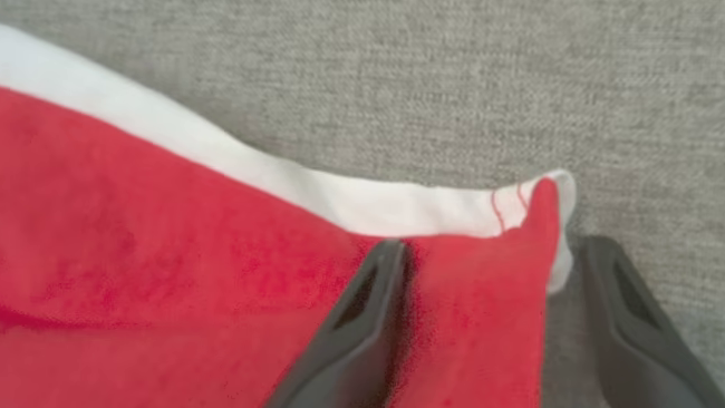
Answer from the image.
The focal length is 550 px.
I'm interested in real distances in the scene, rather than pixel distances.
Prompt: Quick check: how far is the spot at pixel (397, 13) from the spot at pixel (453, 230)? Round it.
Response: 2 inches

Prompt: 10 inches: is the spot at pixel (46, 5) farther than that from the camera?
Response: no

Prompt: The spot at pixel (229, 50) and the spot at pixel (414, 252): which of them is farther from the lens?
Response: the spot at pixel (229, 50)

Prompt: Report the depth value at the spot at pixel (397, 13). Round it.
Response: 4 inches

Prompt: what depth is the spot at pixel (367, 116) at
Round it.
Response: 4 inches

